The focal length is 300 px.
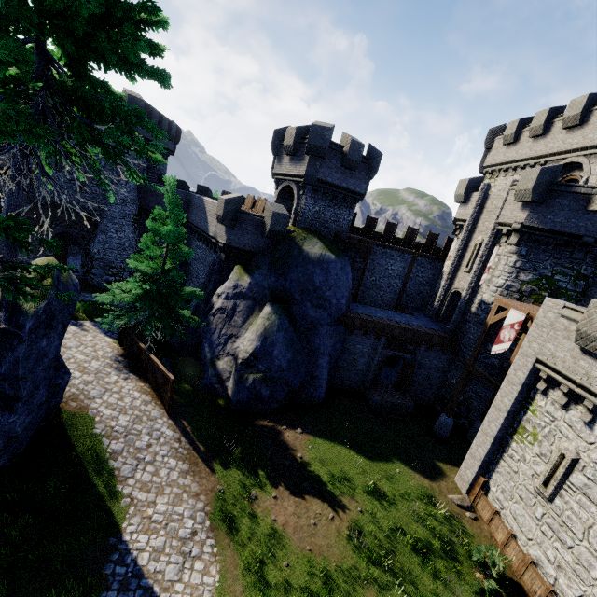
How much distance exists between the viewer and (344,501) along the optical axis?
13555 millimetres

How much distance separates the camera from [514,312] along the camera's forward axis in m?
15.9

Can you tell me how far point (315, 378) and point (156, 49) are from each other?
17.6 metres

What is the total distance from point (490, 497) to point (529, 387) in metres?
5.85

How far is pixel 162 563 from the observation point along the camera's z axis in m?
9.80

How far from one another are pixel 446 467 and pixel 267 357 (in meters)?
12.1

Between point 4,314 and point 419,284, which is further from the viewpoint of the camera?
point 419,284

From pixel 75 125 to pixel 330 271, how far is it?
15675 millimetres

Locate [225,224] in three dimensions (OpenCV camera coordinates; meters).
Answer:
(-5.04, -5.10, 20.55)

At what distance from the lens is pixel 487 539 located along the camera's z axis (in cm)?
1351

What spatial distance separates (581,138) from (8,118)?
29194 mm

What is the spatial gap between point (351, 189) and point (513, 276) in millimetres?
12433

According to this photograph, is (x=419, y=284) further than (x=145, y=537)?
Yes

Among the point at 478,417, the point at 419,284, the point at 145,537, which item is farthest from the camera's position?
the point at 419,284

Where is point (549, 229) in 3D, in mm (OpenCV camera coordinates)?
(14712, -4067, 17469)

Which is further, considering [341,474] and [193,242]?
[193,242]

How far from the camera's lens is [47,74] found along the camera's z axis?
21.7 feet

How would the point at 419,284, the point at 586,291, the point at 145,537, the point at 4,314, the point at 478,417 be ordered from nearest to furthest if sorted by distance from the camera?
the point at 4,314
the point at 145,537
the point at 586,291
the point at 478,417
the point at 419,284

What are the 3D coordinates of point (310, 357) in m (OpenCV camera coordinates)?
(0.77, 3.93, 19.83)

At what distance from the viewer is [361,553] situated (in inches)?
463

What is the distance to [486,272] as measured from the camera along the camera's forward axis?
2059 centimetres

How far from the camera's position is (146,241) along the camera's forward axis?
1667 centimetres

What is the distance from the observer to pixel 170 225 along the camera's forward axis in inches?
648
